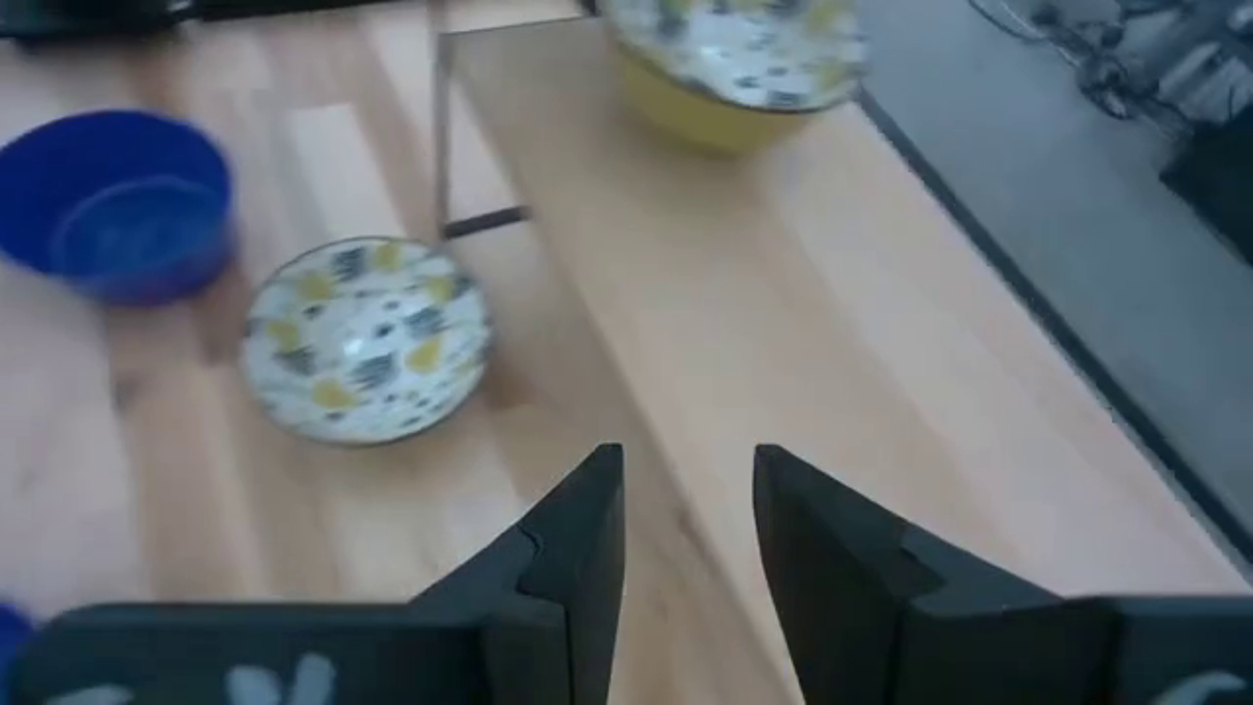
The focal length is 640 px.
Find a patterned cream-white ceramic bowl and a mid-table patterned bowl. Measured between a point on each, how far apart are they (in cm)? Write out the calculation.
Patterned cream-white ceramic bowl: pixel (367, 339), depth ≈ 36.4 cm
Mid-table patterned bowl: pixel (737, 67), depth ≈ 28.7 cm
Difference across the image ≈ 23.3 cm
Depth difference = 36.4 − 28.7 = 7.7 cm
Total distance = √(difference across the image² + depth difference²) = √(23.3² + 7.7²) = 24.5 cm
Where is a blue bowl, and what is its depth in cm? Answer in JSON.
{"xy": [114, 175], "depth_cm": 37.8}
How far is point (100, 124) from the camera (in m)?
0.360
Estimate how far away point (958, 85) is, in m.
2.287
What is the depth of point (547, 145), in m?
0.280
